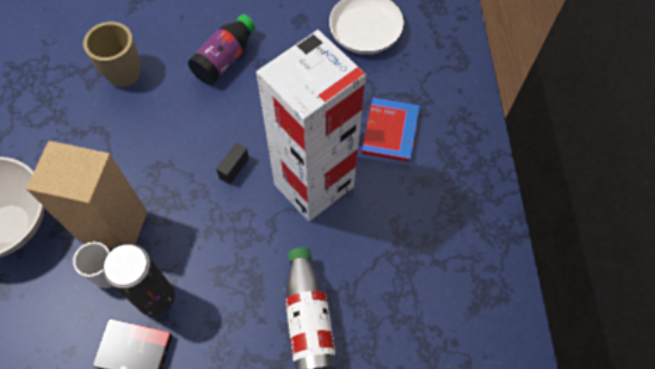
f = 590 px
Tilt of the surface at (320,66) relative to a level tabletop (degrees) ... 0
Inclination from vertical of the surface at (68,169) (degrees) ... 90
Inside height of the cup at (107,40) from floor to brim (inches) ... 2.8
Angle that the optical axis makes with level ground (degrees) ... 62
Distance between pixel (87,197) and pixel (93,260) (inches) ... 6.0
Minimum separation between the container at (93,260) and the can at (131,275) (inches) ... 1.1
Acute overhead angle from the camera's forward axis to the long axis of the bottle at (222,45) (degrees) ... 34
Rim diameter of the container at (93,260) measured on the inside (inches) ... 1.7
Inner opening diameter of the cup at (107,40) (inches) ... 2.4
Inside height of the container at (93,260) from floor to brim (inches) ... 2.1
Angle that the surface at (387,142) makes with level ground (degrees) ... 0
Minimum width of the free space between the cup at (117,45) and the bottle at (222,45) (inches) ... 2.9
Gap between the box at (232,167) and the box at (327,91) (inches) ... 2.2
